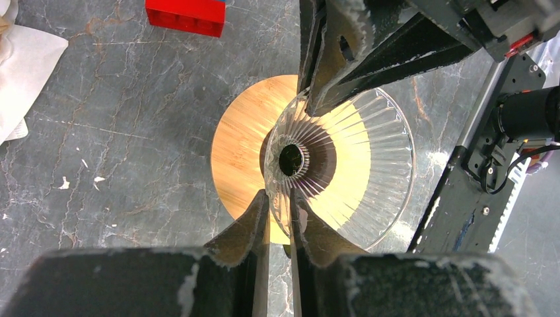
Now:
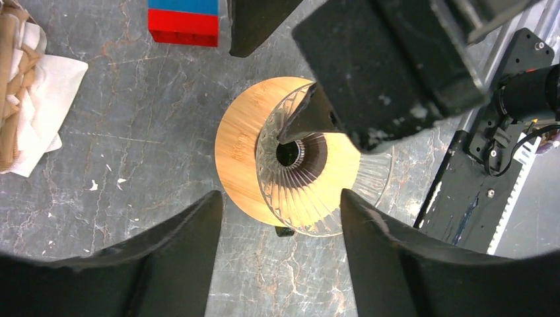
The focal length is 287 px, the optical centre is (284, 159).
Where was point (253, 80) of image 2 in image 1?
[257, 77]
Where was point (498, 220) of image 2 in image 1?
[491, 238]
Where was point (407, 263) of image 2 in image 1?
on the gripper
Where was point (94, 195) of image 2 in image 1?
[64, 195]
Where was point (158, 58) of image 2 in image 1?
[152, 43]
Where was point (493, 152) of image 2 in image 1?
[490, 170]
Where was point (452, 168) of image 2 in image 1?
[451, 183]
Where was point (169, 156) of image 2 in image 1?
[157, 154]
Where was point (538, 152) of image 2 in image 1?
[528, 172]
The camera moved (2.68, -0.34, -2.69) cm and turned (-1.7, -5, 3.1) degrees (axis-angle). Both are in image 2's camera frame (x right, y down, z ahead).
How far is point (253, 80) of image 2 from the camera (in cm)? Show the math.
In image 1: (257, 77)
Lens distortion: small
Corrected for the turn = (257, 77) rotated by (1.7, 5, -3.1) degrees = (277, 69)
Shift in x = 277 − 253 = 24 px
Pixels from centre = 277 − 284 = -7 px
Depth = (focal length × move right − pixels from centre × move ahead) ÷ shift = (287 × 2.68 − (-7) × (-2.69)) ÷ 24 = (769.16 − 18.83) ÷ 24 = 750.33 ÷ 24 = 31.3 cm
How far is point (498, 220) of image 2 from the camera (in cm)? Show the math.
In image 1: (491, 238)
Lens distortion: small
Corrected for the turn = (491, 238) rotated by (1.7, 5, -3.1) degrees = (534, 222)
Shift in x = 534 − 498 = 36 px
Pixels from centre = 534 − 284 = 250 px
Depth = (focal length × move right − pixels from centre × move ahead) ÷ shift = (287 × 2.68 − 250 × (-2.69)) ÷ 36 = (769.16 − (-672.5)) ÷ 36 = 1441.66 ÷ 36 = 40.0 cm
